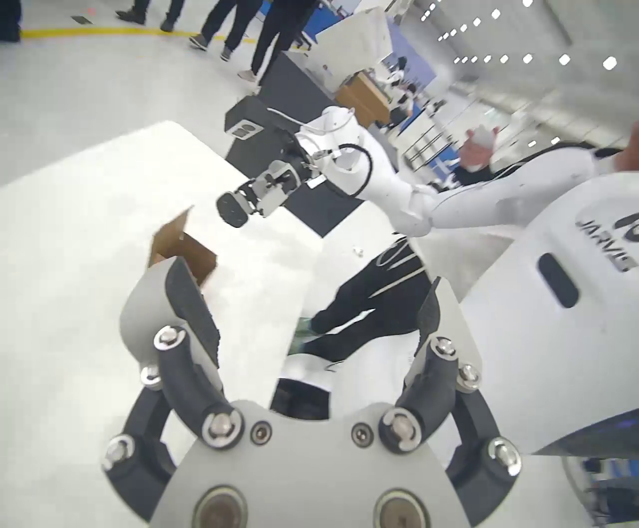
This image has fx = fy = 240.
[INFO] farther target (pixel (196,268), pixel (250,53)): pixel (250,53)
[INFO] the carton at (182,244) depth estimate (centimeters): 43
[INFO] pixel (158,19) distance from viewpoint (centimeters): 223
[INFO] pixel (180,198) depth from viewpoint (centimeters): 57
